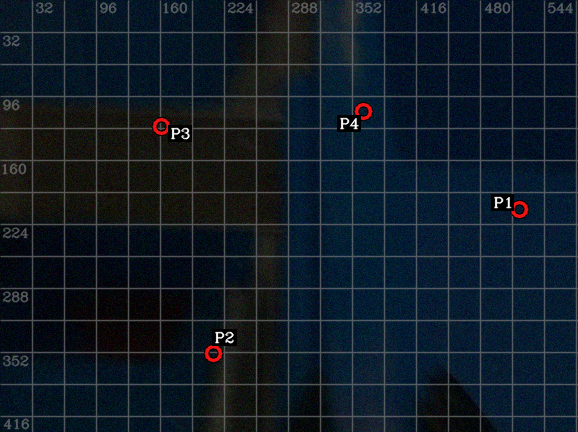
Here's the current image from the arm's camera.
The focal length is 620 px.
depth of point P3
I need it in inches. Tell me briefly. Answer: Roughly 19.2 in from the viewpoint.
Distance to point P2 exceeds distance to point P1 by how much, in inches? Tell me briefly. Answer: 25.5 in, approximately.
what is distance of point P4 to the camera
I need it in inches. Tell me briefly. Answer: Estimated at 5.1 in.
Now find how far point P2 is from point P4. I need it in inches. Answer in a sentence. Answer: I'd say 34.3 in.
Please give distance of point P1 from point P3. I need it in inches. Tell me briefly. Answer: 11.3 in or so.
